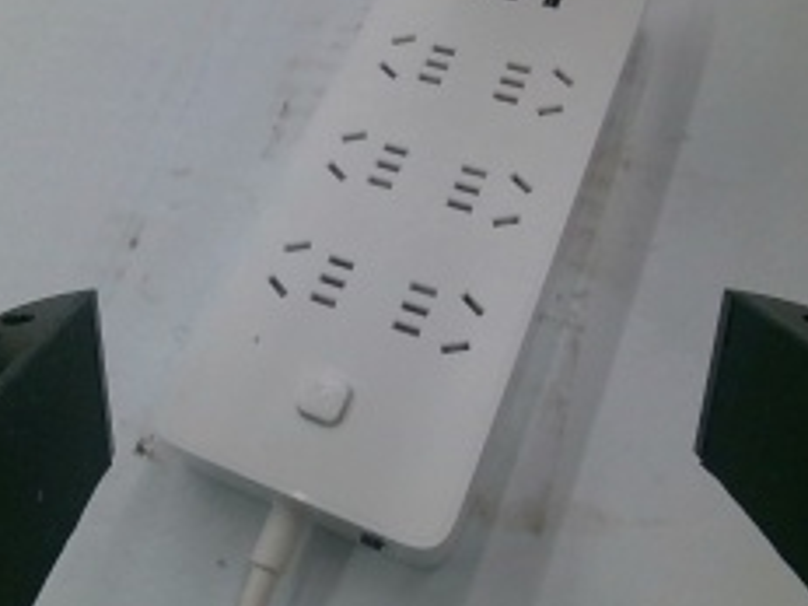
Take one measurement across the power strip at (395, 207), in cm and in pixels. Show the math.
True span: about 8.2 cm
Edges: (292, 170), (548, 263)
Span in the image = sqrt((548 - 292)^2 + (263 - 170)^2) = 272 px
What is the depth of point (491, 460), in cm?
21.9
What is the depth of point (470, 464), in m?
0.190
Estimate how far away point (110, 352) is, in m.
0.250
